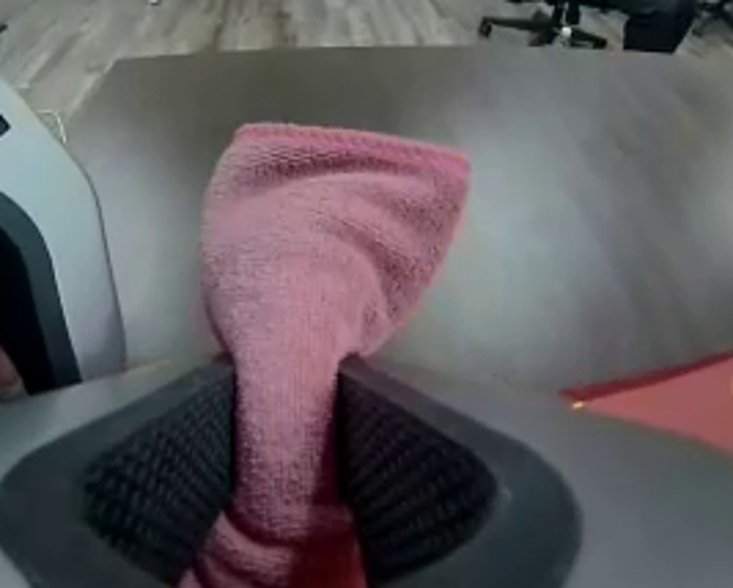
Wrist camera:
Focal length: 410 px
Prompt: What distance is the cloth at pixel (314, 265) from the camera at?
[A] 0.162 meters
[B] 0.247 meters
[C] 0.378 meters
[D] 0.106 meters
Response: [D] 0.106 meters

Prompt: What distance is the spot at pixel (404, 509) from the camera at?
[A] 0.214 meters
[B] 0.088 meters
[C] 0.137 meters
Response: [B] 0.088 meters

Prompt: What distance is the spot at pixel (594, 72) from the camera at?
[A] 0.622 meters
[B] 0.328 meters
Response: [B] 0.328 meters

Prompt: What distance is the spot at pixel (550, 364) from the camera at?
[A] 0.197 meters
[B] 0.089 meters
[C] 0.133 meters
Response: [A] 0.197 meters

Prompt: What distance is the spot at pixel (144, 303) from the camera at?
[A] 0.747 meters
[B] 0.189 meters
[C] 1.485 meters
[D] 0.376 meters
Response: [B] 0.189 meters

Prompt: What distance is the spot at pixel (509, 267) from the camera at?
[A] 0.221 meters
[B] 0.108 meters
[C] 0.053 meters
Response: [A] 0.221 meters

